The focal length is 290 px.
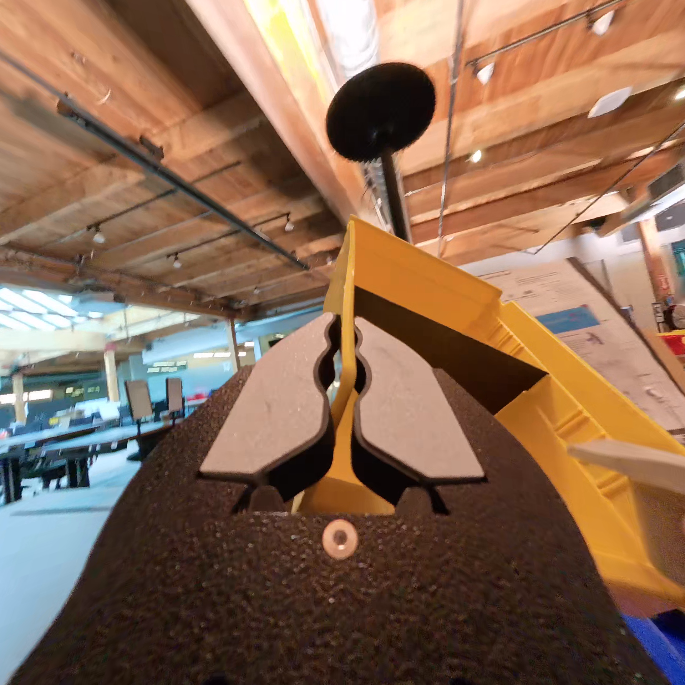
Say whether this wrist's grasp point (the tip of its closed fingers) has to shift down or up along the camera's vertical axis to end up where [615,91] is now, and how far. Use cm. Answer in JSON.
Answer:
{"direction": "up", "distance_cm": 234.3}

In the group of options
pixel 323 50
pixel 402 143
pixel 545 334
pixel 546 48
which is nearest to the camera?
pixel 545 334

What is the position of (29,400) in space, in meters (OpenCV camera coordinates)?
(-5.446, 1.015, 4.999)

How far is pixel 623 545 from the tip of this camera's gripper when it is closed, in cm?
20.8

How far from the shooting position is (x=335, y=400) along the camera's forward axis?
11.3 cm

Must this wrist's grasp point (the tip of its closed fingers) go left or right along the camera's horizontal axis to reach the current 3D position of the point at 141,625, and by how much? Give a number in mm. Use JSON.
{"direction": "left", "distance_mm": 28}

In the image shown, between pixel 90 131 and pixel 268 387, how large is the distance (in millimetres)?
3083

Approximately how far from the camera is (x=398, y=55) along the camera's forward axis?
2.057 metres

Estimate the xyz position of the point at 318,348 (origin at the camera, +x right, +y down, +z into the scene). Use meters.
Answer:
(-0.008, 0.002, 0.102)

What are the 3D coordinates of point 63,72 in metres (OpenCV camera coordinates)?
(-2.010, -1.948, 2.072)

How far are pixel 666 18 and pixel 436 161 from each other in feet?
6.664

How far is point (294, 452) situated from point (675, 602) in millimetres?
206

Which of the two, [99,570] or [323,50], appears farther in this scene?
[323,50]

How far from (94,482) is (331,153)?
15.684ft

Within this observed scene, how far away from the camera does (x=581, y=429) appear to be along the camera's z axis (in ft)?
0.695

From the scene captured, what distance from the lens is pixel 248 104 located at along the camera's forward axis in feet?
7.925

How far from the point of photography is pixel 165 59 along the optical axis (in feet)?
6.889

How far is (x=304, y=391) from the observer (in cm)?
8.4

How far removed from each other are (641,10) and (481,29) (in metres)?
1.697

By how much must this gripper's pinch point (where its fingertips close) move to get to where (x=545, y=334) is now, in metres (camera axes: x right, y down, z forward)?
(0.192, 0.004, 0.128)

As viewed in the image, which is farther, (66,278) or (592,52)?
(66,278)

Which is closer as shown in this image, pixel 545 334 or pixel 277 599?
pixel 277 599

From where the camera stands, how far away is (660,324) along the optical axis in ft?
13.580

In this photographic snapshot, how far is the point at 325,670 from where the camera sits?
0.037m

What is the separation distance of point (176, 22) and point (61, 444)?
368.4 cm

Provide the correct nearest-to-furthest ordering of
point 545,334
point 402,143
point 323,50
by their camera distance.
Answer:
point 545,334 → point 402,143 → point 323,50

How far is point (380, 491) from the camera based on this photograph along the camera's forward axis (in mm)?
73
